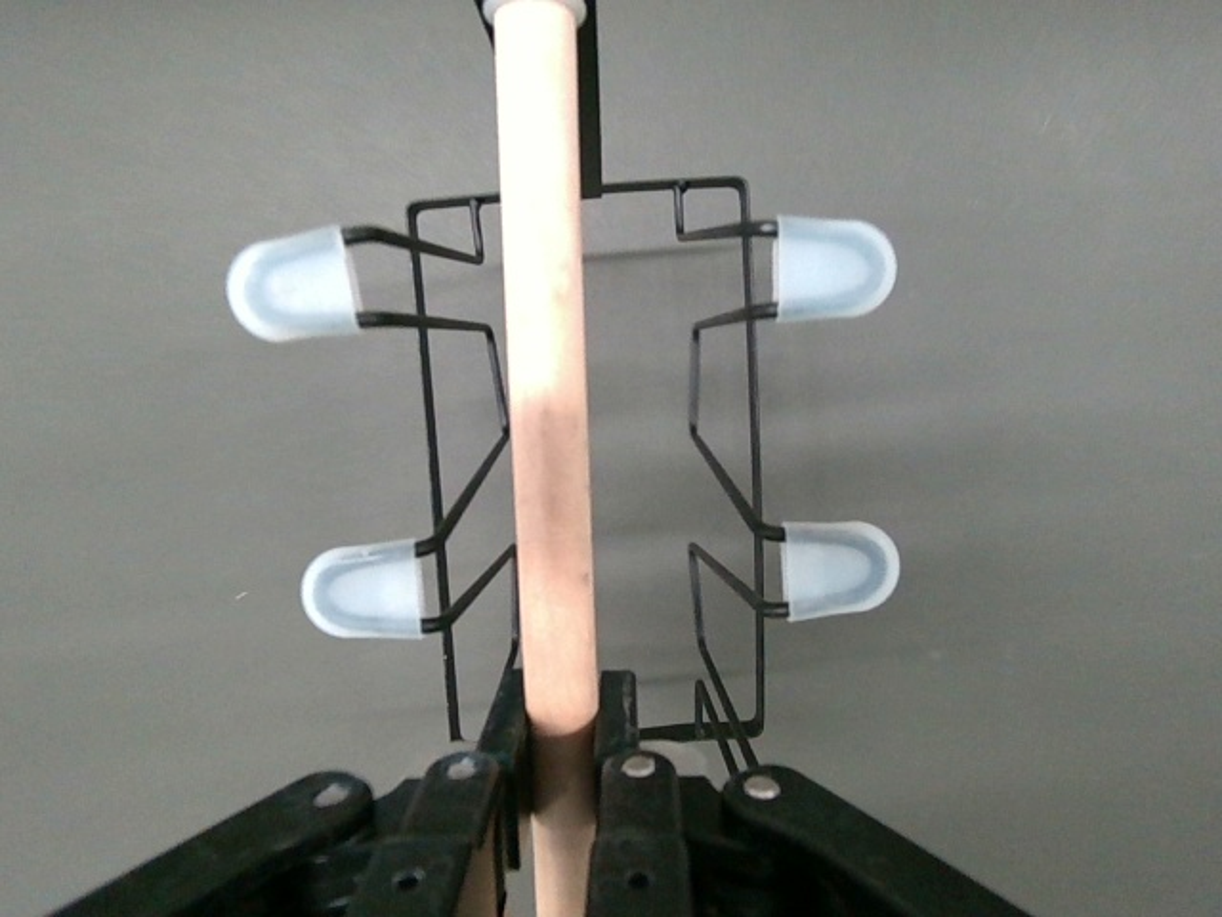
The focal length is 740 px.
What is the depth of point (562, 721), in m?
0.138
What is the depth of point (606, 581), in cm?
41.5
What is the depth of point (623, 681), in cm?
15.5
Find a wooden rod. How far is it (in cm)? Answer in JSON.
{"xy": [537, 29], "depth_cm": 11.9}
